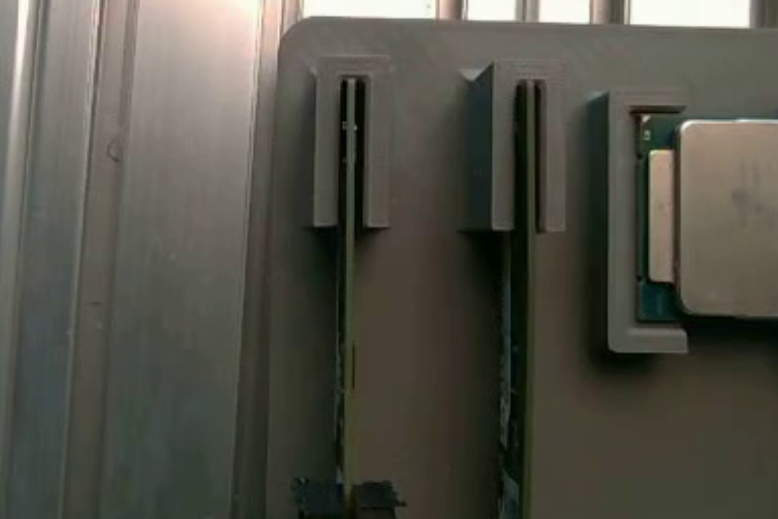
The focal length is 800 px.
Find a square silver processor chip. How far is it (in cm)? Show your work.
Position in the image: (762, 236)
Opposite edges: (762, 120), (762, 317)
Span in pixels = 317 - 120 = 197 px
Real span ~ 4.2 cm
Depth = focal length * real span / span in pixels = 800 * 4.2 / 197 = 17.1 cm
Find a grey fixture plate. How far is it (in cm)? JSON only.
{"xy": [748, 481], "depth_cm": 18.2}
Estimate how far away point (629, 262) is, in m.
0.17
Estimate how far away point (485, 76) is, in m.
0.17
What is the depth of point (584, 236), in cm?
18.4
